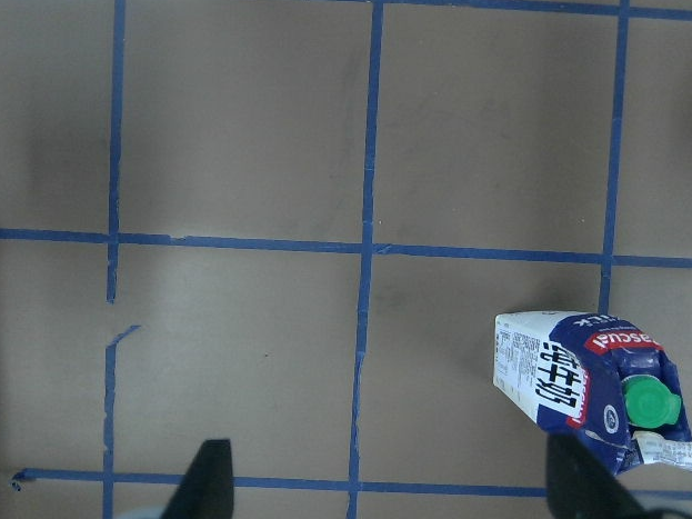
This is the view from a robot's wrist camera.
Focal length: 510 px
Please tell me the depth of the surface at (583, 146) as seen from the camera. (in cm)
49.5 centimeters
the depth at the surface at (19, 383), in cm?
50.5 centimeters
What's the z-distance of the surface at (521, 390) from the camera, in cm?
43.7 centimeters
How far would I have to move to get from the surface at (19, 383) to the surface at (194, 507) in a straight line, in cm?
49.2 centimeters
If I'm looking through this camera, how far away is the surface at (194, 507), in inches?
4.4 inches
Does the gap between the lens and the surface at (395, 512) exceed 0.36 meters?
yes
